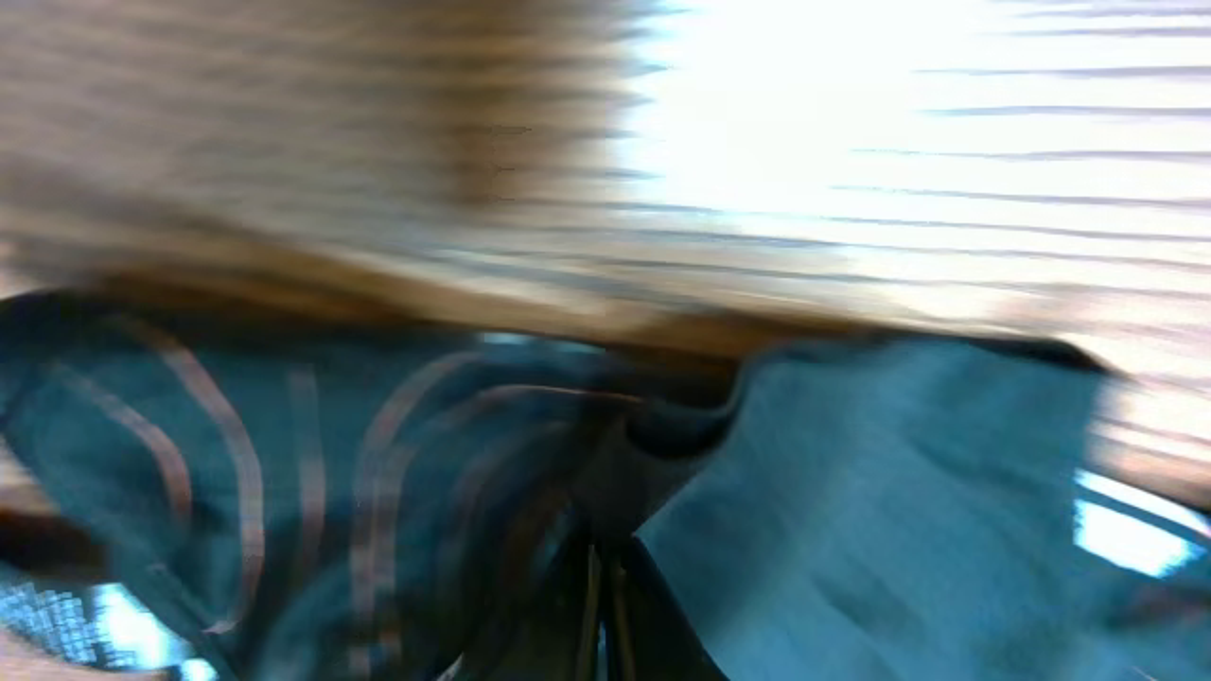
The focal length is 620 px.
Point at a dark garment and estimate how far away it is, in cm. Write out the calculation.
Pixel: (405, 504)
Edges: (42, 482), (1074, 530)
Span in pixels = √((1074 − 42)² + (530 − 482)²) = 1033 px
Physical span ≈ 19.5 cm
Distance from the camera = focal length × physical span / span in pixels = 620 × 19.5 / 1033 = 11.7 cm
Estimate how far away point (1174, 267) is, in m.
0.113
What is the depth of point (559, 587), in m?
0.072
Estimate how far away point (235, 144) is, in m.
0.095
